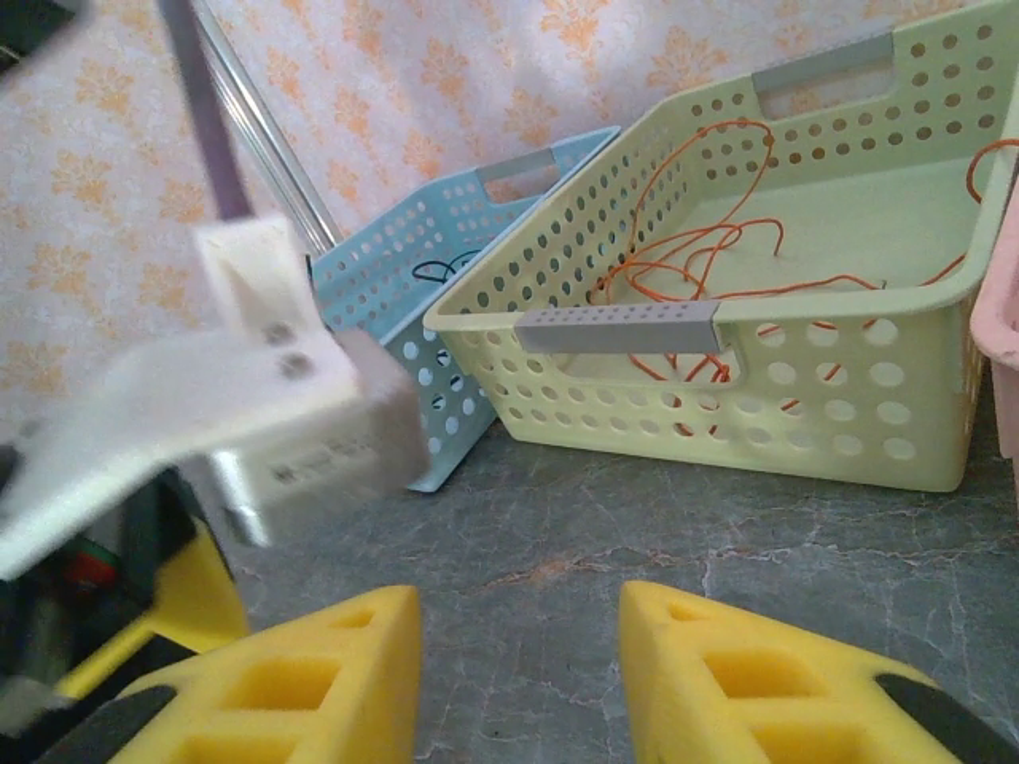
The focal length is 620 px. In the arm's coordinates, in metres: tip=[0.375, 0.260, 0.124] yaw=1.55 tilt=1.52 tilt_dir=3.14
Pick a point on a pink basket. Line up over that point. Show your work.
Pink basket: at (995, 311)
Going straight down, the gripper lands: below the image
Offset right in the image ≈ 0.106 m
Offset up in the image ≈ 0.060 m
Image right, in the arm's axes = (cos(yaw), sin(yaw)) = (cos(1.55), sin(1.55)) = (0.021, 1.000)
Image up, in the arm's axes = (-sin(yaw), cos(yaw)) = (-1.000, 0.021)
Move = offset right * image right + offset up * image up = 0.106 * (0.021, 1.000) + 0.060 * (-1.000, 0.021) = (-0.058, 0.107) m
Target = tip + move = (0.375, 0.260) + (-0.058, 0.107) = (0.317, 0.367) m
Length of the move = sqrt((-0.058)^2 + 0.107^2) = 0.122 m
Already lined up (within 0.02 m)? 0.122 >= 0.02, so no
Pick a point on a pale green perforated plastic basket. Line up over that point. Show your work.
Pale green perforated plastic basket: at (865, 187)
Going straight down, the gripper lands: below the image
Offset right in the image ≈ 0.198 m
Offset up in the image ≈ 0.327 m
Image right, in the arm's axes = (cos(yaw), sin(yaw)) = (cos(1.55), sin(1.55)) = (0.021, 1.000)
Image up, in the arm's axes = (-sin(yaw), cos(yaw)) = (-1.000, 0.021)
Move = offset right * image right + offset up * image up = 0.198 * (0.021, 1.000) + 0.327 * (-1.000, 0.021) = (-0.323, 0.205) m
Target = tip + move = (0.375, 0.260) + (-0.323, 0.205) = (0.052, 0.465) m
Length of the move = sqrt((-0.323)^2 + 0.205^2) = 0.383 m
Already lined up (within 0.02 m)? 0.383 >= 0.02, so no
